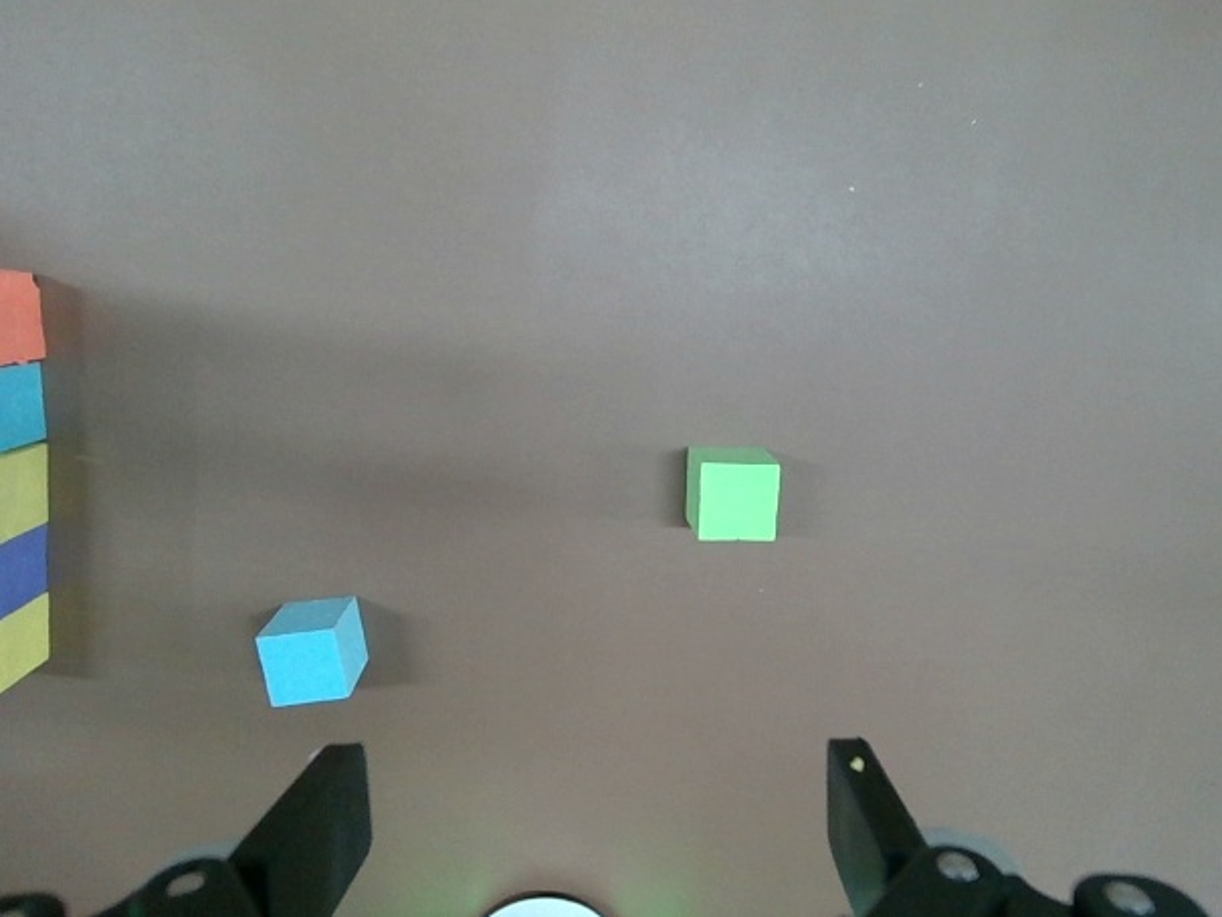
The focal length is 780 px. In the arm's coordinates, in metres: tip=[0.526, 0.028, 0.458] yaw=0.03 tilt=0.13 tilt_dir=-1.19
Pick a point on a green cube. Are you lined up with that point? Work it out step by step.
Green cube: at (734, 481)
Where the gripper would land: (604, 403)
Error right in the picture: about 0.094 m
Error up in the picture: about -0.051 m
Picture right, in the arm's axes = (cos(yaw), sin(yaw)) = (cos(0.03), sin(0.03)) = (1.000, 0.030)
Picture up, in the arm's axes = (-sin(yaw), cos(yaw)) = (-0.030, 1.000)
Move = error right * picture right + error up * picture up = 0.094 * (1.000, 0.030) + (-0.051) * (-0.030, 1.000) = (0.096, -0.048) m
New position = tip + move = (0.526, 0.028) + (0.096, -0.048) = (0.622, -0.020) m
Length of the move = sqrt(0.096^2 + (-0.048)^2) = 0.107 m
Lined up (within 0.02 m)? 0.107 >= 0.02, so no
